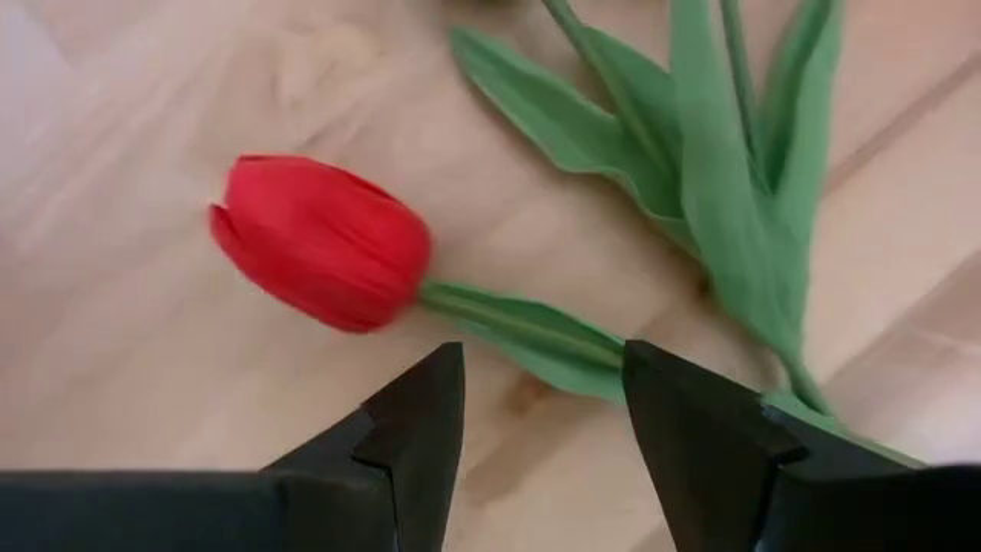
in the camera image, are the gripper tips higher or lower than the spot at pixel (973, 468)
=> In the camera image, the gripper tips appear higher than the spot at pixel (973, 468).
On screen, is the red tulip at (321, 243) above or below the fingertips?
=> In the image, the red tulip at (321, 243) is above the fingertips.
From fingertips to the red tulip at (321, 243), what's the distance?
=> It's 55 millimeters.
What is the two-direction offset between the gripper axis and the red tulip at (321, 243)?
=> Go 48 millimeters left and 26 millimeters up.
